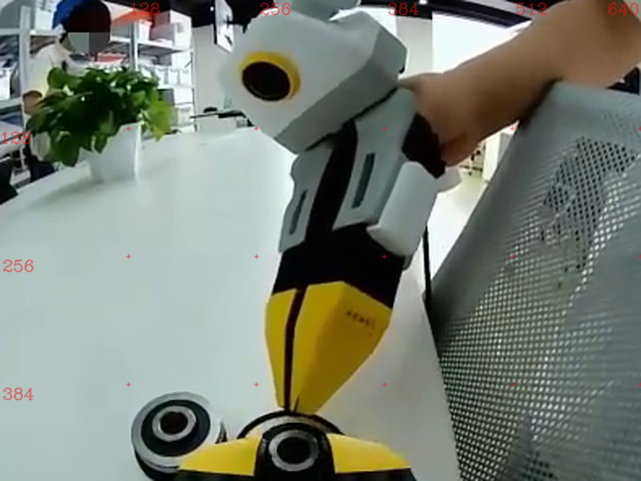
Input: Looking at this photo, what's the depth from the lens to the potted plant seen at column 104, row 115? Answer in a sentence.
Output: The distance from the camera to the potted plant seen at column 104, row 115 is 0.601 m.
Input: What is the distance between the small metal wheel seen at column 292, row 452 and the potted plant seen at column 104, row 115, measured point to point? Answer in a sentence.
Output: The distance from the small metal wheel seen at column 292, row 452 to the potted plant seen at column 104, row 115 is 0.757 m.
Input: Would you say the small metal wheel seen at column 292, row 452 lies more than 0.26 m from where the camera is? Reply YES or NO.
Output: NO
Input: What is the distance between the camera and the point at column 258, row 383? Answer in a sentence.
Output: The z-distance from the camera to the point at column 258, row 383 is 0.170 m.
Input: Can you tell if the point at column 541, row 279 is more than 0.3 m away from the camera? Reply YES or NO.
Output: NO
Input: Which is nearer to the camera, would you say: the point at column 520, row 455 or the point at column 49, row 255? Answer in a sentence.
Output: Between the point at column 49, row 255 and the point at column 520, row 455, the nearer to the camera turns out to be the point at column 520, row 455.
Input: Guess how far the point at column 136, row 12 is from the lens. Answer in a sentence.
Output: The depth of the point at column 136, row 12 is 3.317 m.
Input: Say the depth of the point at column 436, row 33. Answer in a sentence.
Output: Measured from the camera, the point at column 436, row 33 is 4.776 m away.
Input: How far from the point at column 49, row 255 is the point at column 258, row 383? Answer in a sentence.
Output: The straight-line distance between the point at column 258, row 383 and the point at column 49, row 255 is 0.342 m.
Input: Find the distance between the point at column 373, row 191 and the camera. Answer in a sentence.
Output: The point at column 373, row 191 has a depth from the camera of 0.125 m.
